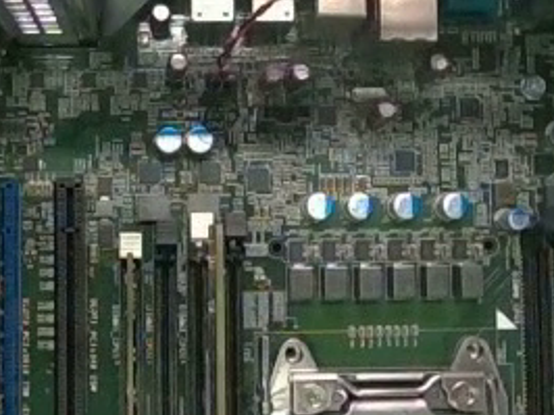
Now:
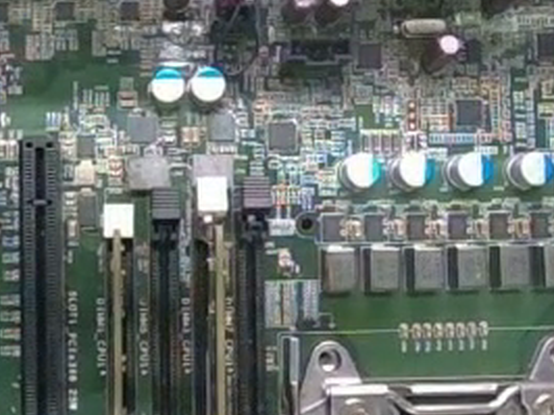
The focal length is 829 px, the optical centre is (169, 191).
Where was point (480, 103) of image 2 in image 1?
[413, 153]
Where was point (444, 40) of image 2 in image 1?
[382, 106]
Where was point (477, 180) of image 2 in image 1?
[409, 214]
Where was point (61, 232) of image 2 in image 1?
[85, 253]
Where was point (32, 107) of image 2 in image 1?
[63, 155]
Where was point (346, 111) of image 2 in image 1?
[308, 159]
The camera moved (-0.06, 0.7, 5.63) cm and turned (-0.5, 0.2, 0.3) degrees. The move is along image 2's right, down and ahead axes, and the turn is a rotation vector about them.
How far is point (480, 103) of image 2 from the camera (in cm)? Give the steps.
In image 1: (413, 153)
Lens distortion: small
With the camera's turn undone = (413, 153) rotated by (0.5, -0.2, -0.3) degrees = (410, 145)
Disparity in x = 410 - 480 = -70 px
Pixels from centre = 410 - 169 = 241 px
Depth = (focal length * move right - pixels from centre * move ahead) / disparity = (829 * (-0.06) - 241 * 5.63) / (-70) = (-49.74 - 1356.83) / (-70) = -1406.57 / (-70) = 20.1 cm
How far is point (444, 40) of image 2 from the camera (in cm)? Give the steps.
In image 1: (382, 106)
Lens distortion: small
With the camera's turn undone = (382, 106) rotated by (0.5, -0.2, -0.3) degrees = (379, 98)
Disparity in x = 379 - 444 = -65 px
Pixels from centre = 379 - 169 = 210 px
Depth = (focal length * move right - pixels from centre * move ahead) / disparity = (829 * (-0.06) - 210 * 5.63) / (-65) = (-49.74 - 1182.3) / (-65) = -1232.04 / (-65) = 19.0 cm
